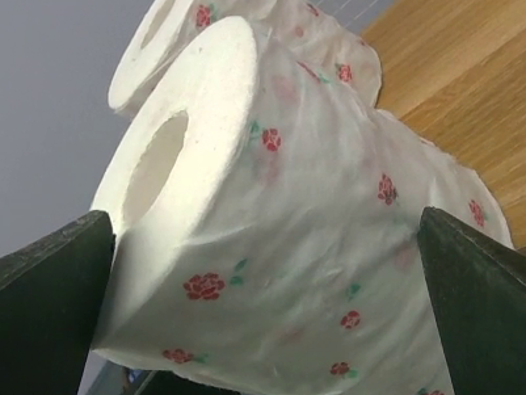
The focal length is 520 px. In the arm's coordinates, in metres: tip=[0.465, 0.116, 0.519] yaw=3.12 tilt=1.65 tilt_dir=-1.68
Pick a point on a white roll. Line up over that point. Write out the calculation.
White roll: pixel (264, 197)
Spot straight below the gripper: (455, 317)
Error right in the image ≈ 0.024 m, after correcting for the viewing angle (in raw pixels, the point is left of the landing spot)
Error up in the image ≈ -0.016 m, after correcting for the viewing angle (in raw pixels, the point is above the landing spot)
Image right, in the arm's axes = (cos(yaw), sin(yaw)) = (cos(3.12), sin(3.12)) = (-1.000, 0.022)
Image up, in the arm's axes = (-sin(yaw), cos(yaw)) = (-0.022, -1.000)
Move = error right * image right + error up * image up = 0.024 * (-1.000, 0.022) + (-0.016) * (-0.022, -1.000) = (-0.024, 0.017) m
Goal = tip + move = (0.465, 0.116) + (-0.024, 0.017) = (0.441, 0.133) m
Length of the move = sqrt((-0.024)^2 + 0.017^2) = 0.029 m
Lined up to begin with (within 0.02 m)? 0.029 >= 0.02, so no
